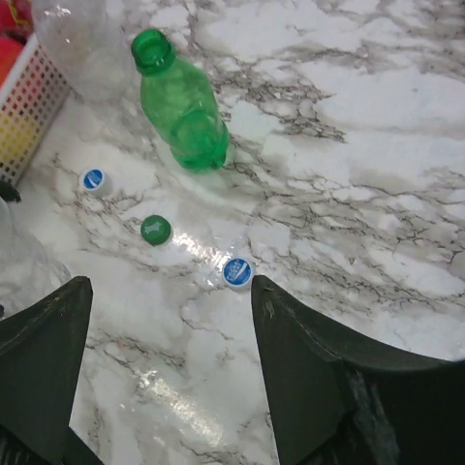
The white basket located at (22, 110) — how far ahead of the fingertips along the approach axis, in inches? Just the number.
12.2
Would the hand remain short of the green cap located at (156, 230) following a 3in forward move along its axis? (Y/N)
Y
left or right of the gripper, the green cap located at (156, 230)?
left
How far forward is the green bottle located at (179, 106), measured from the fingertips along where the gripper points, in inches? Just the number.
7.6
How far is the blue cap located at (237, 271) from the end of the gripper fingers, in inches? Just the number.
8.0
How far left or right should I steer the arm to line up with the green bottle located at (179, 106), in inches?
right 0.1
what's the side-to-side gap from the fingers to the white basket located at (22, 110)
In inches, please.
left 7.1
